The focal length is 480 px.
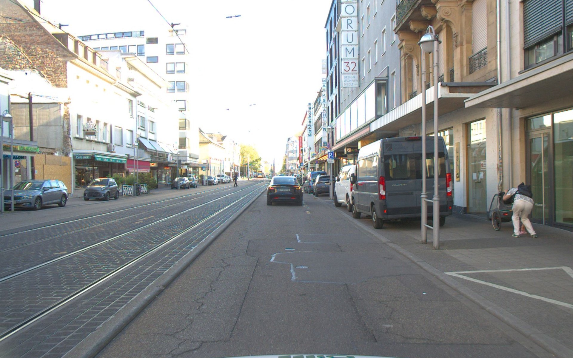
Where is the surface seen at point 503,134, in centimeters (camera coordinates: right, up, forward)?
(634, 120, 1437)

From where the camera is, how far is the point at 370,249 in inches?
399

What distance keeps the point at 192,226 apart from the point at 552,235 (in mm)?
9096

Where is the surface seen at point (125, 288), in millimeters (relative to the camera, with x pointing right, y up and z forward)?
(-2113, -1361, 6135)

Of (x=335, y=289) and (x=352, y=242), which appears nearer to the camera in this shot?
(x=335, y=289)

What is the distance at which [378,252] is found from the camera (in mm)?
9689

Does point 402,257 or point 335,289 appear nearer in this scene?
point 335,289

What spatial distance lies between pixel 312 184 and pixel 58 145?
20.3m

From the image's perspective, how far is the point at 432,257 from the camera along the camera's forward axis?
29.3ft

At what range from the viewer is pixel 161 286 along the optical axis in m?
6.38

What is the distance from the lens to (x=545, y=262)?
803cm

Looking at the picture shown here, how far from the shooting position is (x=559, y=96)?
455 inches

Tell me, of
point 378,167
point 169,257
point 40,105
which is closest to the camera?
point 169,257

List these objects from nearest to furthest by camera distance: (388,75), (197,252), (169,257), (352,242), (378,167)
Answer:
(169,257) → (197,252) → (352,242) → (378,167) → (388,75)

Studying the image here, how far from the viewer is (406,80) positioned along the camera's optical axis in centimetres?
2517

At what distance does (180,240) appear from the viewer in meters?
10.6

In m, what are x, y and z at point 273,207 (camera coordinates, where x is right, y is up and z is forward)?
(-0.80, -1.40, 22.36)

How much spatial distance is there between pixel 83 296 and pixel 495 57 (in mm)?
13284

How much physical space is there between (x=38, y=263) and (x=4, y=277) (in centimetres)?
107

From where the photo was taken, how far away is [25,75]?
37756mm

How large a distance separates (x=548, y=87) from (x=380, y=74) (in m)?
20.5

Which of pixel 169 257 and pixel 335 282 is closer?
pixel 335 282

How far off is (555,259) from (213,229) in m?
8.03
